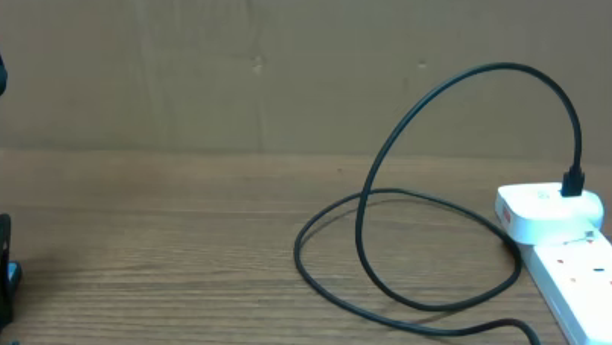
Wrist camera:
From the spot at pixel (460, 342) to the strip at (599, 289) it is 9.9cm.
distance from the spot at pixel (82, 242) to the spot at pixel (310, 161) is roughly 27.6cm
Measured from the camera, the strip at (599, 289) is 33.1cm away.
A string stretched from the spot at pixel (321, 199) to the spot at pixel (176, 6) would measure 28.8cm.
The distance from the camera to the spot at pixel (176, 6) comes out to 58.8cm.
